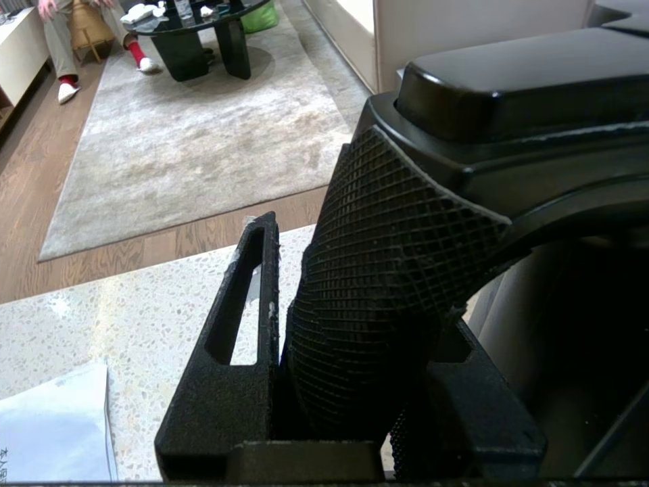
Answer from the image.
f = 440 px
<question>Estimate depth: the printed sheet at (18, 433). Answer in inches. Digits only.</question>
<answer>10.0</answer>
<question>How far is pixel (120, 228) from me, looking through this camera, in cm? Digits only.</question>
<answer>181.1</answer>
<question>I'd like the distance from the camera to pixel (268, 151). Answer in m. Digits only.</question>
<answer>2.096</answer>
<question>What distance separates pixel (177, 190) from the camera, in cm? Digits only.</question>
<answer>195.3</answer>
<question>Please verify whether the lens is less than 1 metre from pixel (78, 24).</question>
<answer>no</answer>
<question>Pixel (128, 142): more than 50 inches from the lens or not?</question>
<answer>yes</answer>
